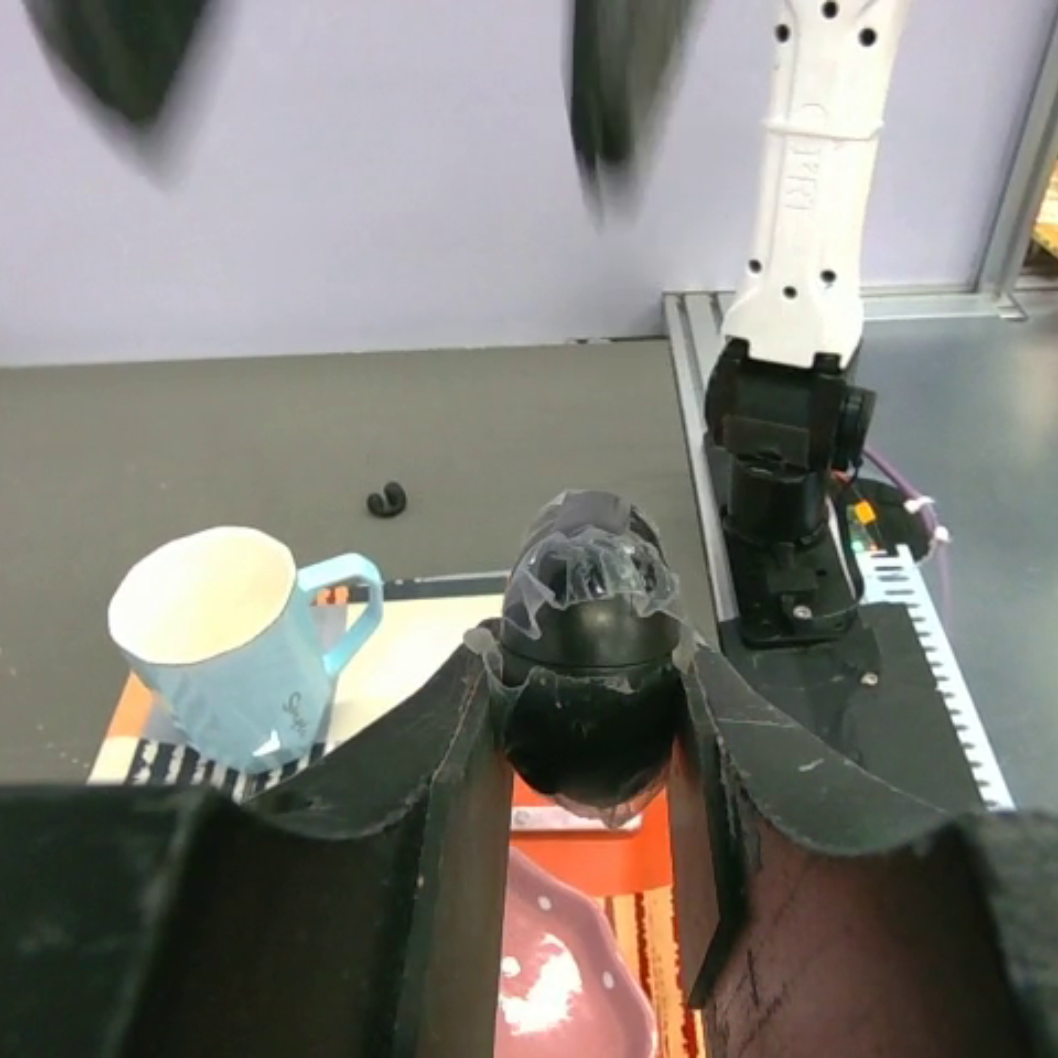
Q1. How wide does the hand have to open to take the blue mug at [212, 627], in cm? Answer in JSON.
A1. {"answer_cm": 11.3}

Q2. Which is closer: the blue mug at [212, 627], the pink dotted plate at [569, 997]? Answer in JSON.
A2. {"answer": "pink dotted plate"}

